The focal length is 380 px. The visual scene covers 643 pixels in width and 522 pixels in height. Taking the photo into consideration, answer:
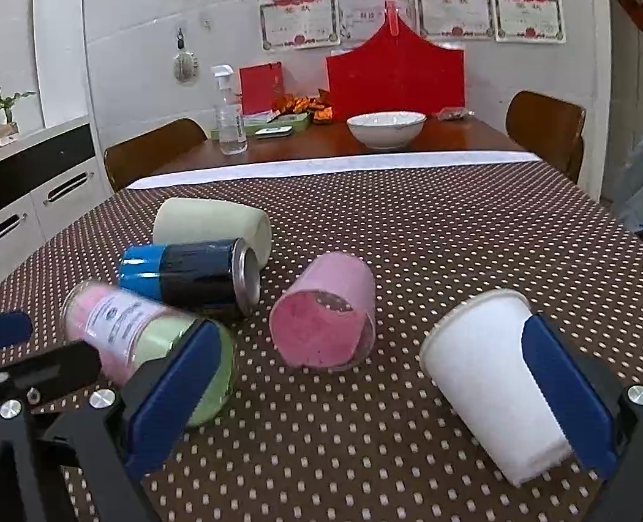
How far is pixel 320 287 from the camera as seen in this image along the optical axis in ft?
0.764

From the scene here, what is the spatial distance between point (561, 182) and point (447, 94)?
0.638 meters

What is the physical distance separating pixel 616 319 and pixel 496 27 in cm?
120.2

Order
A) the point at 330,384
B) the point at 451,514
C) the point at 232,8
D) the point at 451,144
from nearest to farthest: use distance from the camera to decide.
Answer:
the point at 451,514 → the point at 330,384 → the point at 451,144 → the point at 232,8

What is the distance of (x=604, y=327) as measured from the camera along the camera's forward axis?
22.8 cm

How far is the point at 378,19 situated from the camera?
3.505ft

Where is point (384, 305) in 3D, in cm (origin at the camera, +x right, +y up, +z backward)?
(5.1, -3.7, -30.7)

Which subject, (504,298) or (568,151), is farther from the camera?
(568,151)

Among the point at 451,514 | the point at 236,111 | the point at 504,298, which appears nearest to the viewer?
the point at 451,514

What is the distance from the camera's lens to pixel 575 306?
25.8 centimetres

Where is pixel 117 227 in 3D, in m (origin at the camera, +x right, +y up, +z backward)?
(-0.320, 0.042, -0.530)

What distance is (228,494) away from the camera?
176 millimetres

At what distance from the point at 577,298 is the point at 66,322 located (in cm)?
40.5

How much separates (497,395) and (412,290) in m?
0.165

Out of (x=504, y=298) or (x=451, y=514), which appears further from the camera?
(x=504, y=298)

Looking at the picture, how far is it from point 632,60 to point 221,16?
2.136 meters

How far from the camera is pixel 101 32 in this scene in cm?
118.6

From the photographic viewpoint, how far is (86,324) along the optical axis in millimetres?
223

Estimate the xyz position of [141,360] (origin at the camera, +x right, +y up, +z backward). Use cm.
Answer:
(-10.8, -6.1, -20.2)

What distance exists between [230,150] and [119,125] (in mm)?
887

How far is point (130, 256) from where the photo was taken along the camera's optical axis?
301 mm

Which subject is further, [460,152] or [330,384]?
[460,152]

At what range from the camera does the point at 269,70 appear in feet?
3.637
